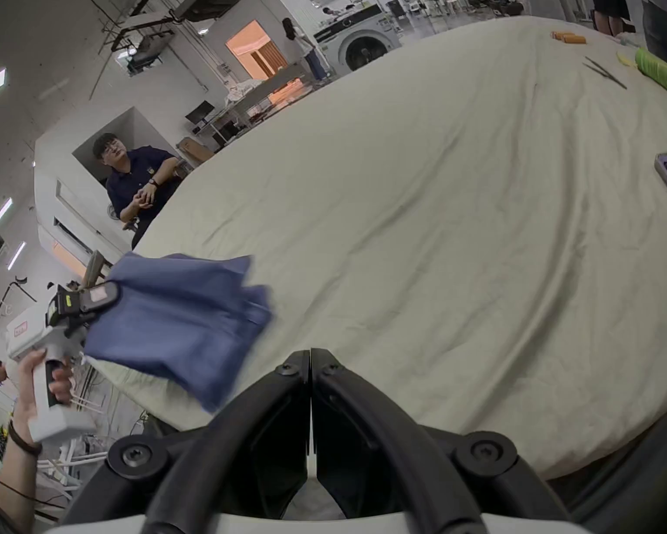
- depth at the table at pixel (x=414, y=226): 21.4 cm
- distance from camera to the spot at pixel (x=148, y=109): 373.7 cm
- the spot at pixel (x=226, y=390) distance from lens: 20.9 cm
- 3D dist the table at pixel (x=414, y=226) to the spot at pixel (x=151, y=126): 626.5 cm
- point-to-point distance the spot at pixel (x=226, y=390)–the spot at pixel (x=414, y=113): 44.9 cm
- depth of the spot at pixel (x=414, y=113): 33.0 cm
